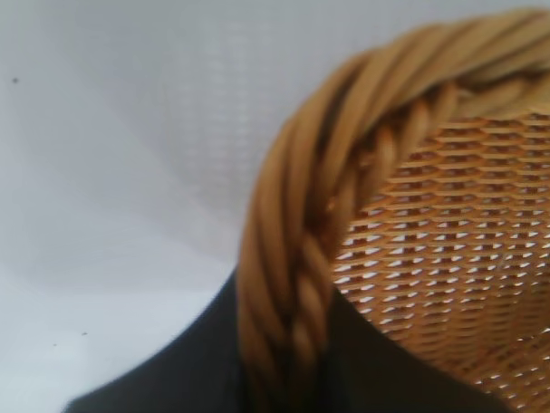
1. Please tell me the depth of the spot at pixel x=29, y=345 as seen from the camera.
22.2 centimeters
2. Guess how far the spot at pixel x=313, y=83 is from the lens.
21.7 centimeters
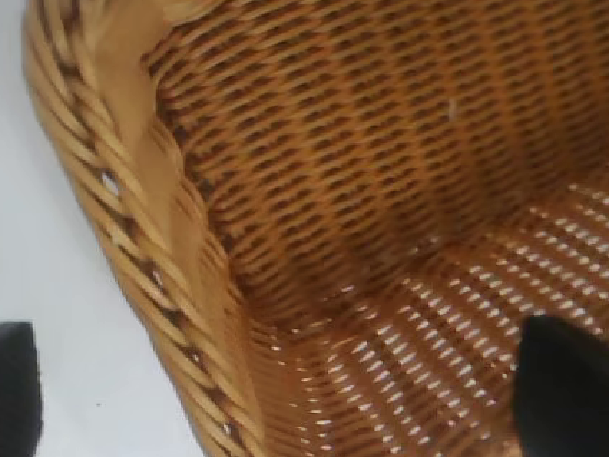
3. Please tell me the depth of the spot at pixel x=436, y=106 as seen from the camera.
28.0 centimeters
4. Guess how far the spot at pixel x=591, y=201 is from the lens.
30.8 centimeters
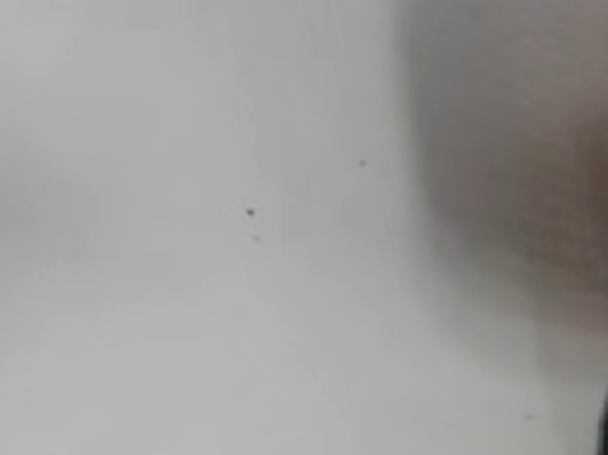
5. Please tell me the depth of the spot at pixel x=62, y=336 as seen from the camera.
42.5 centimeters
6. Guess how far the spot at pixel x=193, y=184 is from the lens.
47.4 centimeters
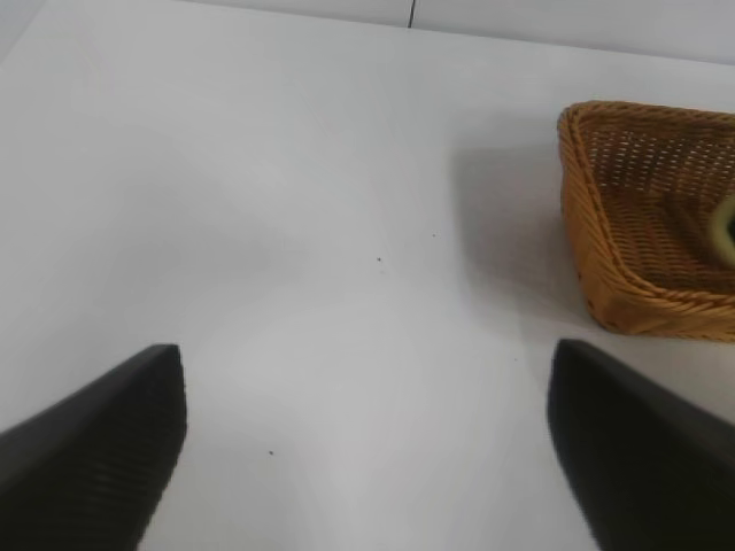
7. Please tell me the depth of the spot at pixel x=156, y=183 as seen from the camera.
49.8 centimeters
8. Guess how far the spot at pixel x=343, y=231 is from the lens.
48.5 centimeters
